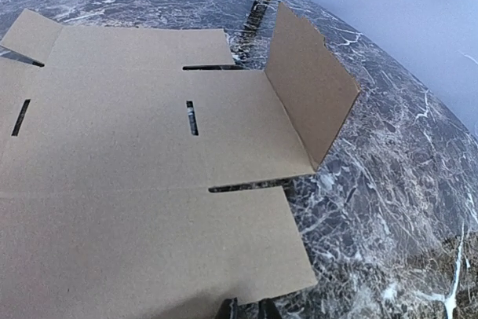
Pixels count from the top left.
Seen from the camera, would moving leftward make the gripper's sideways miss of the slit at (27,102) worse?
no

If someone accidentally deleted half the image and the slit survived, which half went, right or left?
right

